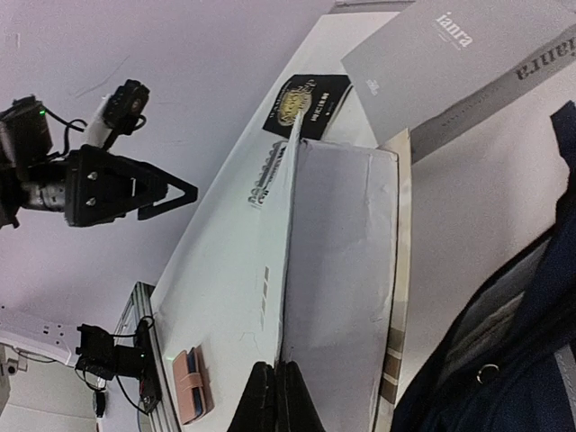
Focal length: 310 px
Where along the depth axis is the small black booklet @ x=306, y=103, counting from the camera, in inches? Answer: I'd say 16.8in.
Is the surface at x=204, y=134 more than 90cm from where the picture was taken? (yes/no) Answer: no
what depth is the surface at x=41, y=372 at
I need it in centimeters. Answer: About 114.3cm from the camera.
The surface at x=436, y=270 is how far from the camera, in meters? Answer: Approximately 0.223m.
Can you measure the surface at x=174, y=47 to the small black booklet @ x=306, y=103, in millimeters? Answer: About 252mm.
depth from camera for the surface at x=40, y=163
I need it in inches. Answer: About 9.9in from the camera.
